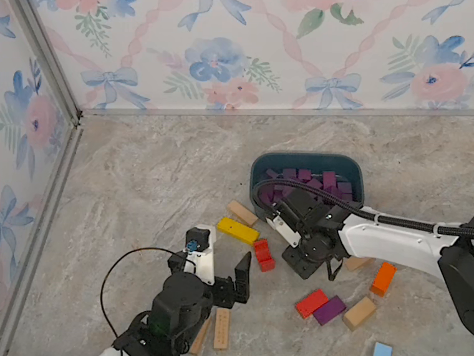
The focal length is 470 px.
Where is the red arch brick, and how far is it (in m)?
(267, 262), 0.949 m
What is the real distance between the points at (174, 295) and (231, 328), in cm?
28.3
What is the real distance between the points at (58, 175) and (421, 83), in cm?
95.1
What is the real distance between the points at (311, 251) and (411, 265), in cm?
22.4
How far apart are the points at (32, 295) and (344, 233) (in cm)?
64.8
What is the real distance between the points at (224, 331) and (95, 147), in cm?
58.1
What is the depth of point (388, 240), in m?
0.614
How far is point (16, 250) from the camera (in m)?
1.007
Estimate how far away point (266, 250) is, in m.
0.972
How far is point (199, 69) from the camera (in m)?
1.165
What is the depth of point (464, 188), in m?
1.082
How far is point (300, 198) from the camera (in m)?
0.775
